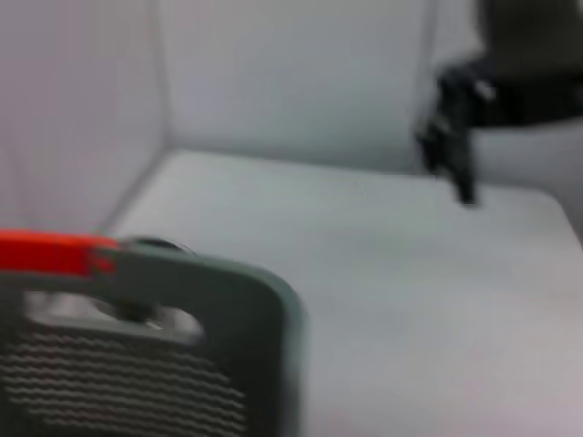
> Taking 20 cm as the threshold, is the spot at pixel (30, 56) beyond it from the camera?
yes
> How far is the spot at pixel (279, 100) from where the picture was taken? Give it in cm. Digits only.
84.1
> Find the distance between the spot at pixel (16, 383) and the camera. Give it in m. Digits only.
0.384
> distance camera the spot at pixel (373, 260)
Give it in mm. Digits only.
648
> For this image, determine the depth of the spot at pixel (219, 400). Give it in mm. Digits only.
369
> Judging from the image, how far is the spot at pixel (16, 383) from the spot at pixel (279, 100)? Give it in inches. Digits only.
22.5
